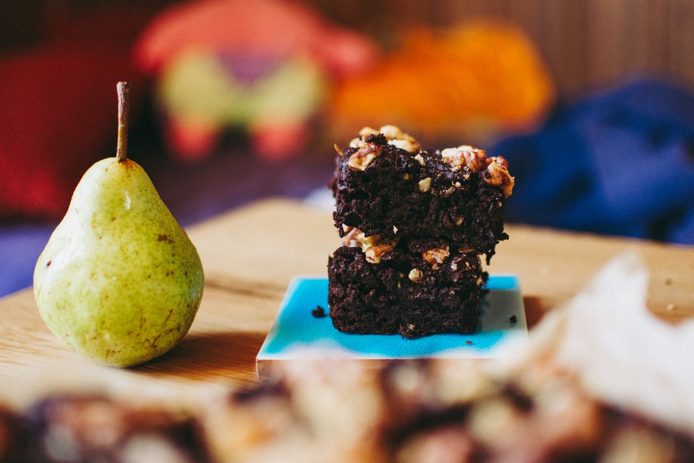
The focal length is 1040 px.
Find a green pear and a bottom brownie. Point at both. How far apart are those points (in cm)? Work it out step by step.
Green pear: pixel (119, 265), depth ≈ 40.7 cm
Bottom brownie: pixel (405, 290), depth ≈ 43.6 cm
Offset across the image ≈ 11.4 cm
Depth offset = 43.6 - 40.7 = 2.9 cm
Total distance = sqrt(offset across the image^2 + depth offset^2) = sqrt(11.4^2 + 2.9^2) = 11.8 cm
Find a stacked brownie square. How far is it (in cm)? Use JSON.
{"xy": [413, 234], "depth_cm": 43.1}
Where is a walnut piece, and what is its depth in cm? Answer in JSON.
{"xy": [390, 138], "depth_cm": 45.9}
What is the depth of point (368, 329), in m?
0.44
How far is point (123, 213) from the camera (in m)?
0.42
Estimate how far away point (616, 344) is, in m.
0.33
